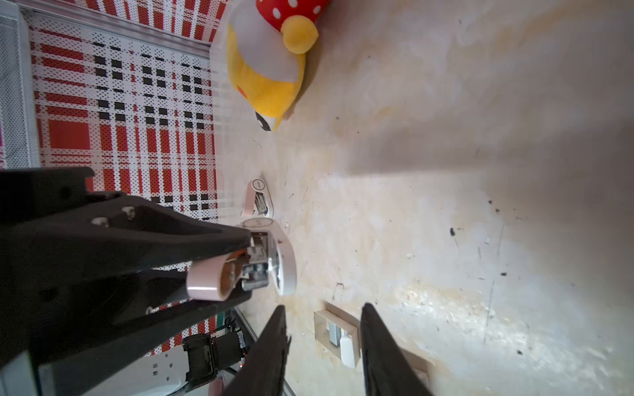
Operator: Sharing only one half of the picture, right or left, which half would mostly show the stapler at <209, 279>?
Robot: Left
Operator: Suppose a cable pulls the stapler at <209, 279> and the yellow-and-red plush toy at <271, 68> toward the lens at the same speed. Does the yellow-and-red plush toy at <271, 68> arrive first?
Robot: No
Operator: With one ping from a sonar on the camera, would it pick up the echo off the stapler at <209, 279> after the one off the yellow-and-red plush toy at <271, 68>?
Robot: No
